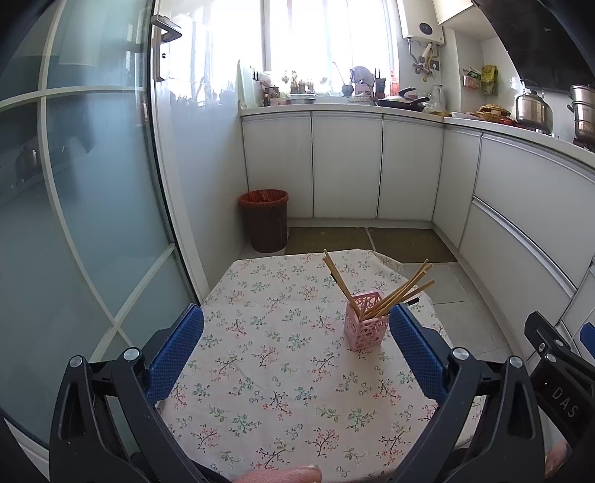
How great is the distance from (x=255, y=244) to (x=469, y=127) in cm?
133.1

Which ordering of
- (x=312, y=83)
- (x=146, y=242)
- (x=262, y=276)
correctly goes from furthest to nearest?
(x=312, y=83) → (x=262, y=276) → (x=146, y=242)

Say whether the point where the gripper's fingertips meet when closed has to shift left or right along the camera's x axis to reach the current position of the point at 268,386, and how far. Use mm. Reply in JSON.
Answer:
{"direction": "left", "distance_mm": 55}

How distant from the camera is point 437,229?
4.437 feet

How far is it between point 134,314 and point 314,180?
3.892 ft

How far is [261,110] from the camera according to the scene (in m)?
1.115

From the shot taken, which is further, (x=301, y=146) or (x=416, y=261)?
(x=301, y=146)

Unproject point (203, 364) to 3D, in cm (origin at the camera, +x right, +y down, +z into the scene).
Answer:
(-20.0, 26.1, 41.1)

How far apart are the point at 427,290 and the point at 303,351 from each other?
2.522ft

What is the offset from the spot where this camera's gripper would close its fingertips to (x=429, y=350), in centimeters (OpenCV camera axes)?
(5.1, 0.7, -6.0)

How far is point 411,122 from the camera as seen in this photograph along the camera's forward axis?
1073mm

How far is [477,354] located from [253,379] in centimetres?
80.4

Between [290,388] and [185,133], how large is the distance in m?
0.793

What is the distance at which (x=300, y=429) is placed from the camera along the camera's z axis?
296 millimetres

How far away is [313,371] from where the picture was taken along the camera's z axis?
403 millimetres

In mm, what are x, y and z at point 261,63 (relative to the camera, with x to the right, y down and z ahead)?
(-297, -1466, 1430)

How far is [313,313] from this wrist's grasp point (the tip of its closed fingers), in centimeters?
43.7

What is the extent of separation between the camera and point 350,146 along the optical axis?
1.200 metres

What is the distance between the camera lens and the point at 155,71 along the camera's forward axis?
30.5 cm

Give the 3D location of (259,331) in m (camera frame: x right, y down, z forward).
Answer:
(-0.089, 0.205, 0.500)

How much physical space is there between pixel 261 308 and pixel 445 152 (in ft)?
4.346

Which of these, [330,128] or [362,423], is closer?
[362,423]

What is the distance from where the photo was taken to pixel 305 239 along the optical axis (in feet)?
4.551

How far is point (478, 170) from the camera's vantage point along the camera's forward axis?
799 millimetres

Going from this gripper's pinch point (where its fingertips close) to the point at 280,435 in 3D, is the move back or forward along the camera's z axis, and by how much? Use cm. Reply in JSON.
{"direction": "forward", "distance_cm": 15.5}

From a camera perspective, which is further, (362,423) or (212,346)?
(212,346)

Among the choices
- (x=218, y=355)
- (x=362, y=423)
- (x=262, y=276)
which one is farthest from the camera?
(x=262, y=276)
